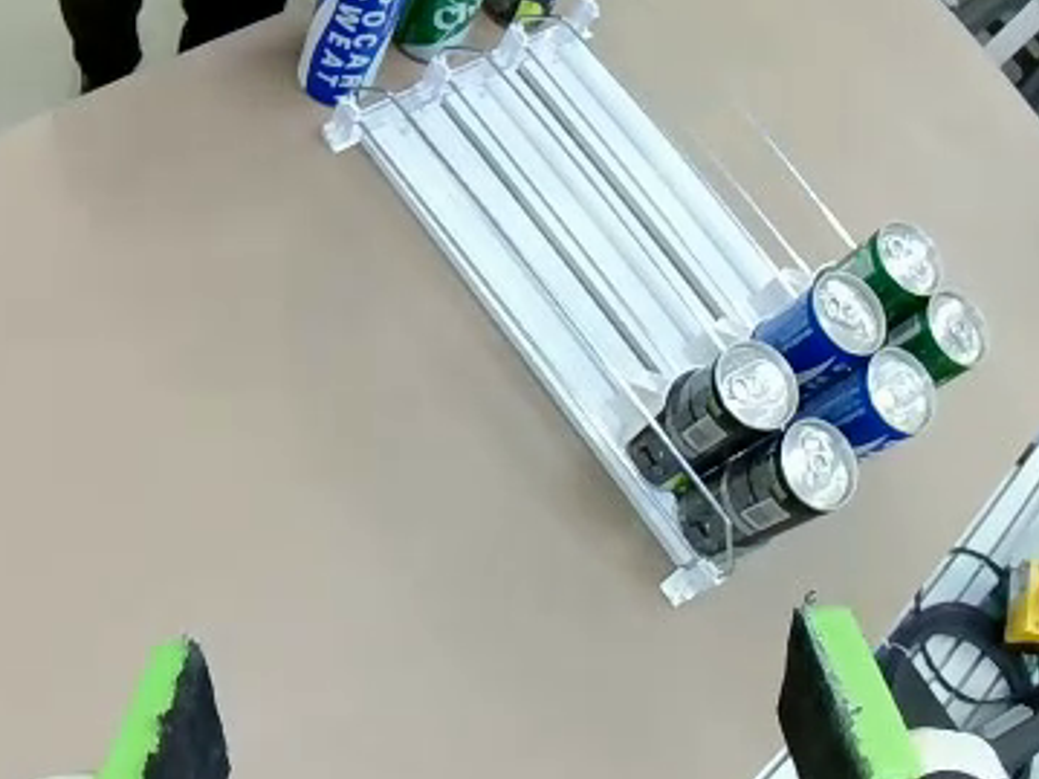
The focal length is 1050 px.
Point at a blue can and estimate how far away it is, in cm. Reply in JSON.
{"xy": [832, 328], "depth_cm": 55.4}
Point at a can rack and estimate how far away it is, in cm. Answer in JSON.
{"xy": [600, 250], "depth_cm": 69.8}
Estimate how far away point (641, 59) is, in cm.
79.3
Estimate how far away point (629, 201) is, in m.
0.72
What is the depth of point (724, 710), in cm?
60.0
